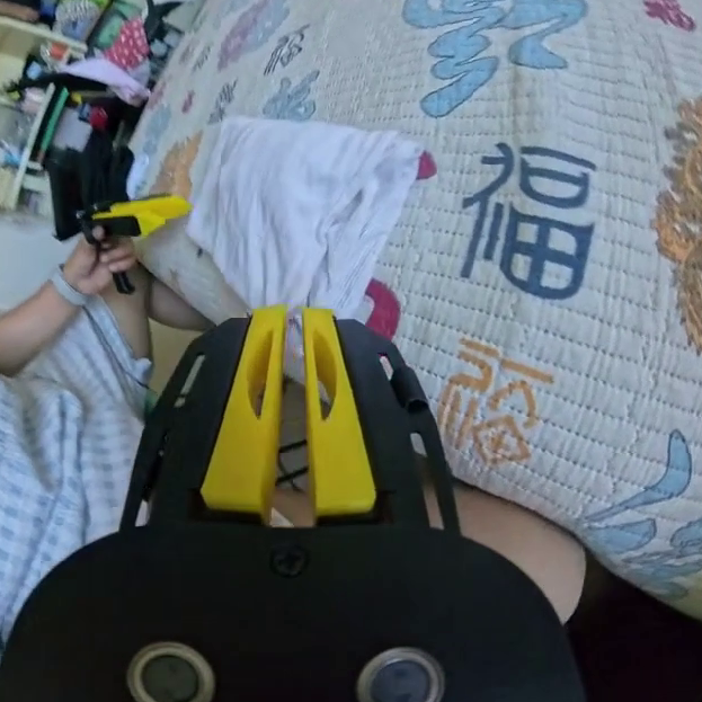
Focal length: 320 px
In terms of distance to the camera, between the surface at column 414, row 126 and the surface at column 283, row 87 the larger belongs to the surface at column 283, row 87.
The scene depth at the surface at column 472, row 423 is 151 millimeters.
Ranking the surface at column 34, row 186 and the surface at column 428, row 69 by depth, the farther comes out as the surface at column 34, row 186.
Of the surface at column 454, row 192 and the surface at column 351, row 346, the more distant from the viewpoint is the surface at column 454, row 192.
From where the picture was taken, the white t-shirt at column 299, row 202 is about 176 millimeters away.
